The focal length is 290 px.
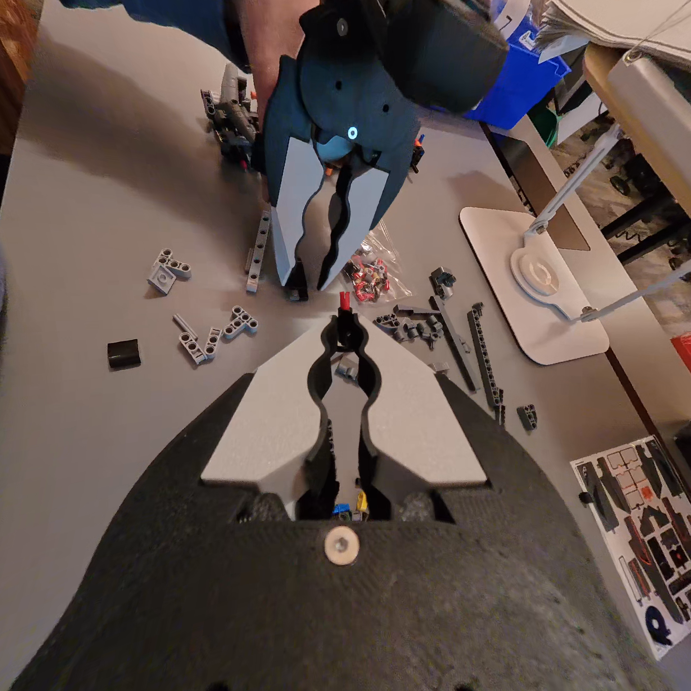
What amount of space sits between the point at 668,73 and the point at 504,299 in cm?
20.6

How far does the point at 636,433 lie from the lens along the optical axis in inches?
13.02

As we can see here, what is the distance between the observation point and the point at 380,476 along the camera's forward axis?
0.072 meters

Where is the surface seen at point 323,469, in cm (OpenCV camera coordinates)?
(-0.6, 3.3, 7.7)

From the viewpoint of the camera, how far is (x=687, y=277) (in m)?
2.516

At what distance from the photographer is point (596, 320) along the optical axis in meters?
0.387

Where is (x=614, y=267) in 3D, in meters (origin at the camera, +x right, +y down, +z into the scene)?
(0.442, -0.128, 0.476)

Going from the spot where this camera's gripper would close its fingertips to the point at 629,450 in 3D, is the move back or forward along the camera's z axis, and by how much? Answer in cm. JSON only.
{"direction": "forward", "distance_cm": 16.4}

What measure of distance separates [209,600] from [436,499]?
44mm

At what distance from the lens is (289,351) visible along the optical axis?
0.341 feet

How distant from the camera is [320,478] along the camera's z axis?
75 millimetres

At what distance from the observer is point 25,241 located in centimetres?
19.6

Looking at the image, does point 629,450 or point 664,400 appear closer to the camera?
point 629,450

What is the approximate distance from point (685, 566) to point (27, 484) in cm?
52.8

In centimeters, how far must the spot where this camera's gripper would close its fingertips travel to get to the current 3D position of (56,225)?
22.4

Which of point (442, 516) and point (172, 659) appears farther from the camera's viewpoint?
point (442, 516)

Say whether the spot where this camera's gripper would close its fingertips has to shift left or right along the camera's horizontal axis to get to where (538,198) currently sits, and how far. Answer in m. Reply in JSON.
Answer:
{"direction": "right", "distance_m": 0.317}

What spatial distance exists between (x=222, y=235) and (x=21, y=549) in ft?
0.749

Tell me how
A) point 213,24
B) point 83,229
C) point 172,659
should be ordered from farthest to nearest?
1. point 83,229
2. point 213,24
3. point 172,659

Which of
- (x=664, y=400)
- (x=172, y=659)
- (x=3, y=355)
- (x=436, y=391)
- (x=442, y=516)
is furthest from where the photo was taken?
(x=664, y=400)

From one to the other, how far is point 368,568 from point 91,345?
0.219 metres

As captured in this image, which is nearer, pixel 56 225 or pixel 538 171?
pixel 56 225

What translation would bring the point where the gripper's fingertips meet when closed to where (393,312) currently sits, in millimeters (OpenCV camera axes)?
(46, -17, 129)

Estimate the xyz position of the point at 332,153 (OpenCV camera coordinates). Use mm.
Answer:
(-9, -134, 202)

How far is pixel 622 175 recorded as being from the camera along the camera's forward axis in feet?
9.808

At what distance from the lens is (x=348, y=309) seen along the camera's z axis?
140mm

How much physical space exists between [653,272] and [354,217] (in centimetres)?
330.4
